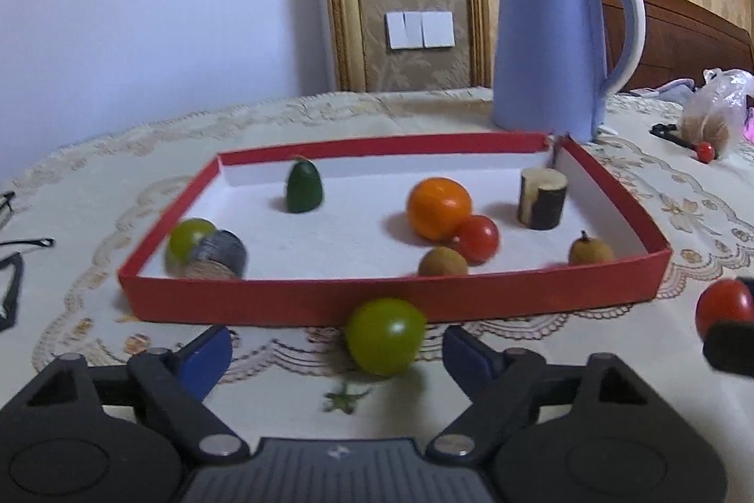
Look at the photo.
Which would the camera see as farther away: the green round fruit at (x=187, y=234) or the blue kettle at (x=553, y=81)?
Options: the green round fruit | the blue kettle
the blue kettle
